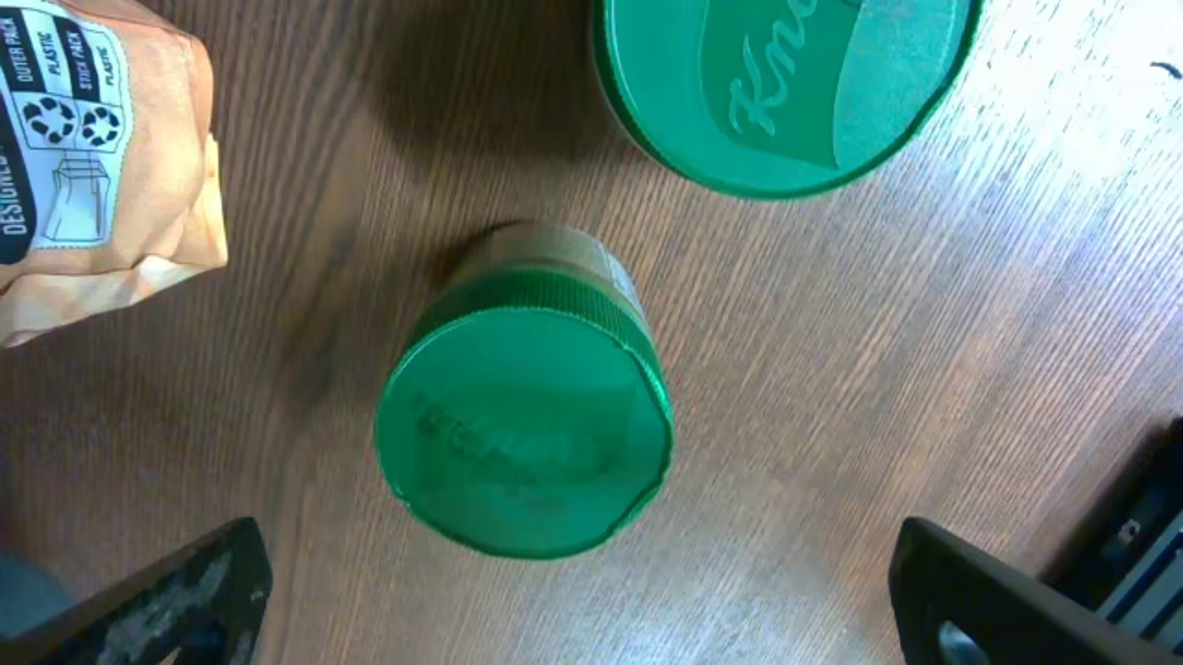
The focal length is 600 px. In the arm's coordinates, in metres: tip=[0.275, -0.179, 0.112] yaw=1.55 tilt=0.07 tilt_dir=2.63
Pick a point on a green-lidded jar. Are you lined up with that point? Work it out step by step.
Green-lidded jar: at (524, 427)
Where the gripper would land: (581, 425)
Gap right in the picture ~ -0.013 m
Gap up in the picture ~ -0.001 m
Picture right, in the arm's axes = (cos(yaw), sin(yaw)) = (cos(1.55), sin(1.55)) = (0.021, 1.000)
Picture up, in the arm's axes = (-sin(yaw), cos(yaw)) = (-1.000, 0.021)
Move = gap right * picture right + gap up * picture up = -0.013 * (0.021, 1.000) + (-0.001) * (-1.000, 0.021) = (0.001, -0.013) m
New position = tip + move = (0.275, -0.179) + (0.001, -0.013) = (0.276, -0.192) m
Length of the move = sqrt(0.001**2 + (-0.013)**2) = 0.013 m
Lined up (within 0.02 m)? 0.013 < 0.02, so yes
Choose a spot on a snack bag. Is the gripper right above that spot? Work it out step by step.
Snack bag: at (113, 231)
Where the gripper would land: (581, 425)
Gap right in the picture ~ -0.121 m
Gap up in the picture ~ 0.034 m
Picture right, in the arm's axes = (cos(yaw), sin(yaw)) = (cos(1.55), sin(1.55)) = (0.021, 1.000)
Picture up, in the arm's axes = (-sin(yaw), cos(yaw)) = (-1.000, 0.021)
Move = gap right * picture right + gap up * picture up = -0.121 * (0.021, 1.000) + 0.034 * (-1.000, 0.021) = (-0.037, -0.120) m
New position = tip + move = (0.275, -0.179) + (-0.037, -0.120) = (0.238, -0.299) m
Length of the move = sqrt((-0.037)**2 + (-0.120)**2) = 0.126 m
Lined up (within 0.02 m)? 0.126 >= 0.02, so no
